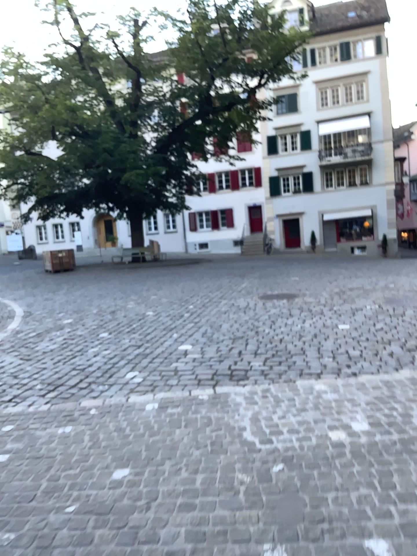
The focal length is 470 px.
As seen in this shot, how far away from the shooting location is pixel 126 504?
2342 mm

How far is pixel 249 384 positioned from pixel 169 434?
3.82 ft

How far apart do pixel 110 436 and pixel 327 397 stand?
168 centimetres

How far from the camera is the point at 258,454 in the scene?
278cm

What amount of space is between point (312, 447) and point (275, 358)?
1.82 meters

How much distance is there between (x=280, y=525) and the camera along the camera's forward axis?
6.91ft

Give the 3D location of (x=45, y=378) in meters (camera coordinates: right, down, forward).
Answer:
(-1.62, 1.06, 4.66)

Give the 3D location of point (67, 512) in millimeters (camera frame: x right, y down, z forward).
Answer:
(-692, 1187, 2299)

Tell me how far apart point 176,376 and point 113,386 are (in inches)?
23.6

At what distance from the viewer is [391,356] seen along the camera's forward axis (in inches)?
165

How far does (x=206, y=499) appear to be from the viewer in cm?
234

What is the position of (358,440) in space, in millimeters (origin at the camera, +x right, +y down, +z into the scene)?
(930, 1042, 2873)

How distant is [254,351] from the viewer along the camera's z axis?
4887mm

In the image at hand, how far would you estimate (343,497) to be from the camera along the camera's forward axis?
2295mm

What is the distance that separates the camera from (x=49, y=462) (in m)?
2.83

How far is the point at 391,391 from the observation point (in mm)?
3646
